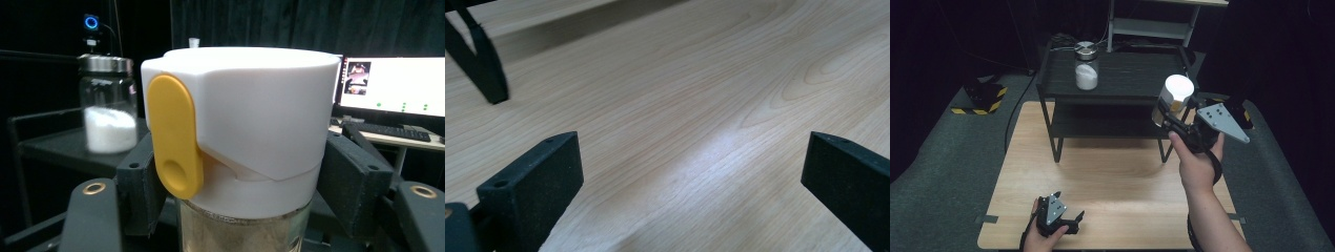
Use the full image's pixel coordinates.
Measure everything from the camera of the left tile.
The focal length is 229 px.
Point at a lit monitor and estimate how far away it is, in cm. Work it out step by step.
Location: (394, 83)
Edges: (392, 58), (392, 110)
Size in pixels = 110 - 58 = 52 px
True size ≈ 35.8 cm
Distance from the camera = focal length * true size / size in pixels = 229 * 35.8 / 52 = 157.7 cm
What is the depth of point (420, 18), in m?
1.648
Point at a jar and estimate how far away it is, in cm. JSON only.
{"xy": [246, 130], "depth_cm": 5.8}
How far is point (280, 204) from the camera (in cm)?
7.0
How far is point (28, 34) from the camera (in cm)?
98.3
